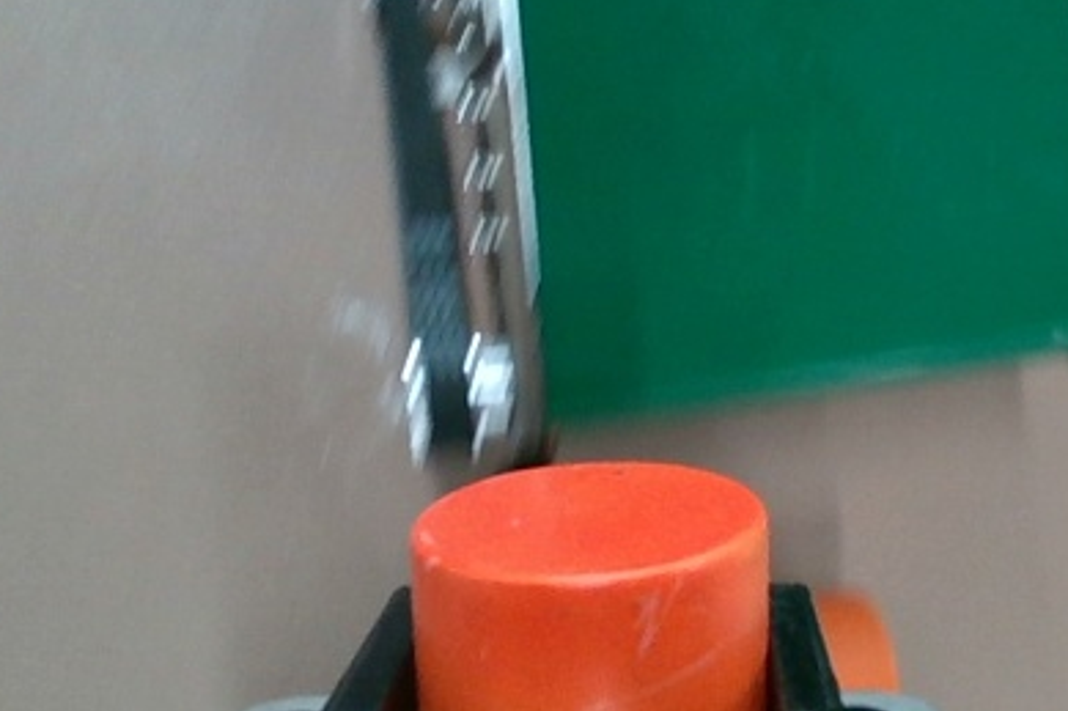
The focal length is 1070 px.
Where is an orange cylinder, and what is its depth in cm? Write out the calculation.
Position in the image: (591, 610)
Endpoints: (418, 675), (764, 675)
Apparent size = 764 - 418 = 346 px
Actual size ≈ 4.3 cm
Distance = focal length × actual size / apparent size = 1070 × 4.3 / 346 = 13.3 cm
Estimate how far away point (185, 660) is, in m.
0.267
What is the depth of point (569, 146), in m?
0.234
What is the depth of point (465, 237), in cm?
23.7
